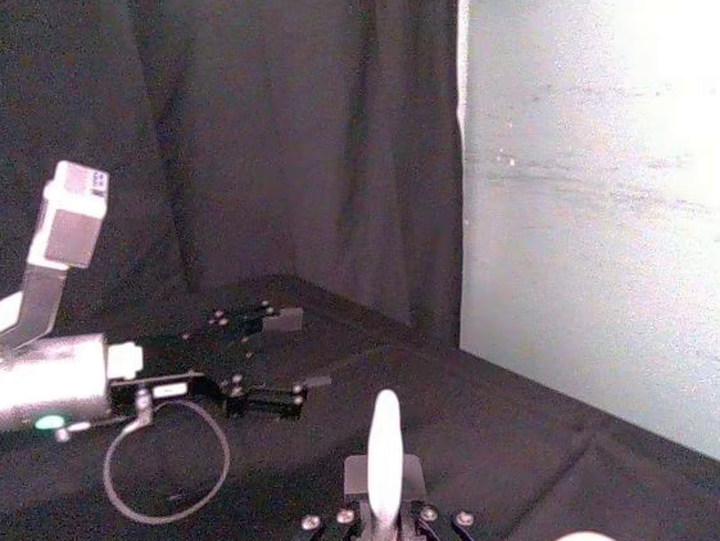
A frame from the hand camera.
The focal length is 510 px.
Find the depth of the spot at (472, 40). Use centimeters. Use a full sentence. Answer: Seen from the camera, the spot at (472, 40) lies at a depth of 85.7 cm.
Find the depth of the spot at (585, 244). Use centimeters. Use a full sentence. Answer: Seen from the camera, the spot at (585, 244) lies at a depth of 78.9 cm.
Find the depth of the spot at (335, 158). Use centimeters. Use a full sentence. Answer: Seen from the camera, the spot at (335, 158) lies at a depth of 87.8 cm.
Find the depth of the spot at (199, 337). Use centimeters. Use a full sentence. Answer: Seen from the camera, the spot at (199, 337) lies at a depth of 38.6 cm.
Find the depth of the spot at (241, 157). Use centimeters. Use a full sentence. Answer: Seen from the camera, the spot at (241, 157) lies at a depth of 82.3 cm.
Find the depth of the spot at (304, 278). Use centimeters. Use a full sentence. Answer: Seen from the camera, the spot at (304, 278) lies at a depth of 94.4 cm.
